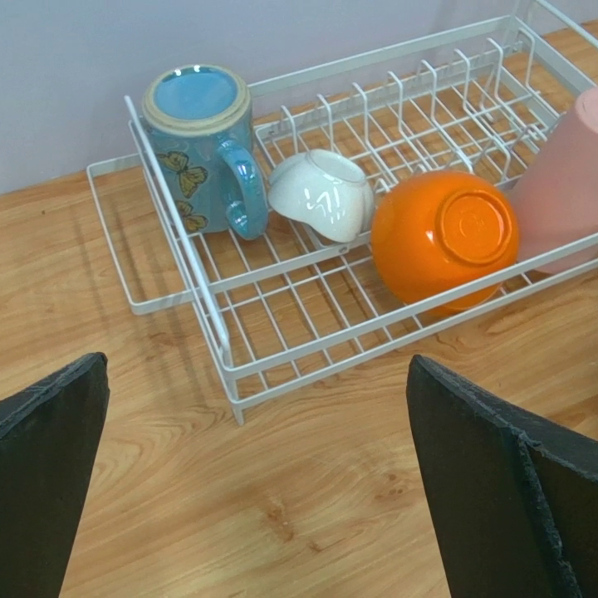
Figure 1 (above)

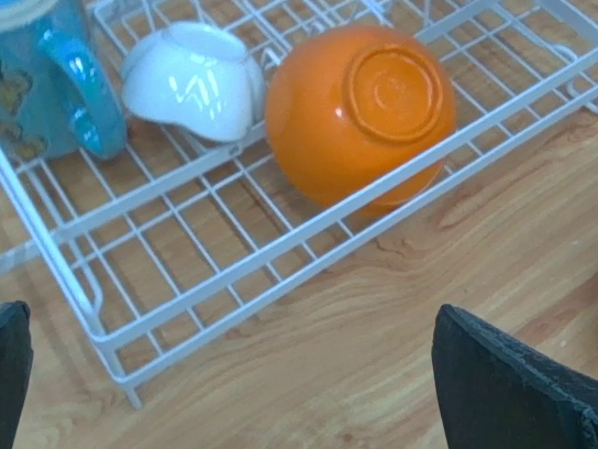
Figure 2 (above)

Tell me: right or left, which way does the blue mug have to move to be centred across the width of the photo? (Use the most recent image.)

Right

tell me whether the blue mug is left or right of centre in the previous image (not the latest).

Left

